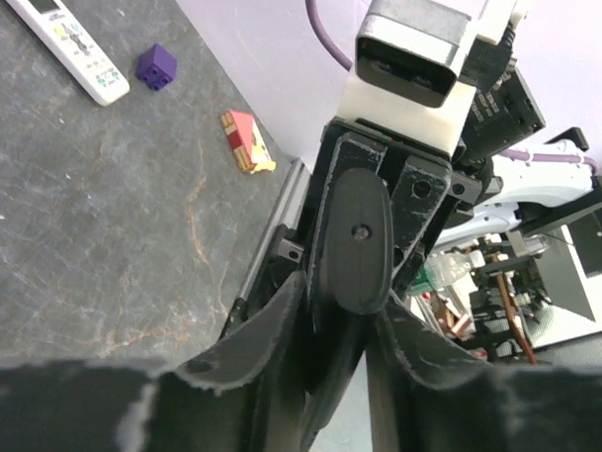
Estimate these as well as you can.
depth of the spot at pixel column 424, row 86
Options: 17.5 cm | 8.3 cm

17.5 cm

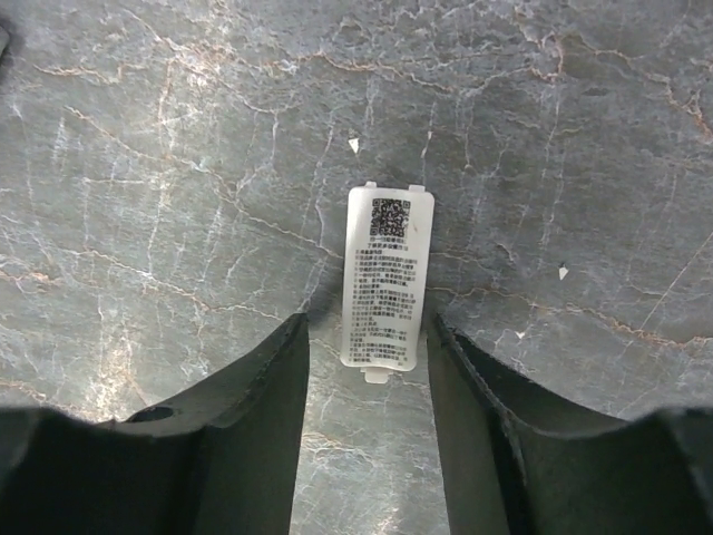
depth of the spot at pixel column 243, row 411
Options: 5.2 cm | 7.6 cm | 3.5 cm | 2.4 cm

7.6 cm

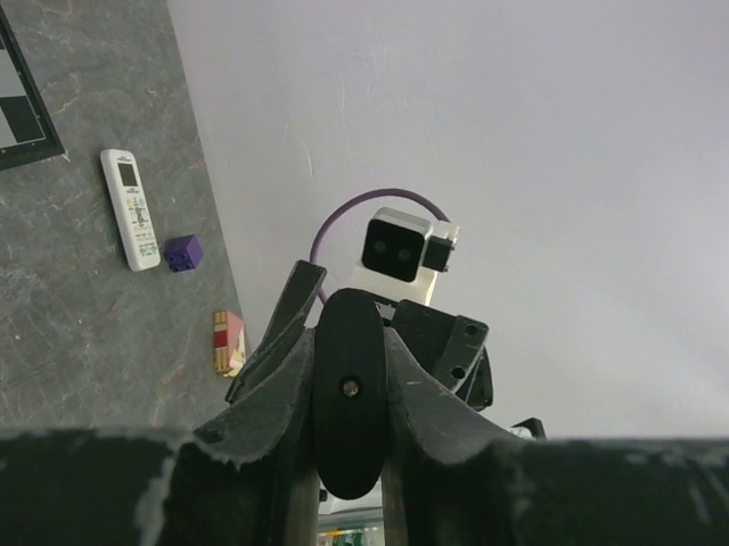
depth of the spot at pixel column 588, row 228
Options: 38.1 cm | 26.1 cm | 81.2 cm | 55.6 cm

81.2 cm

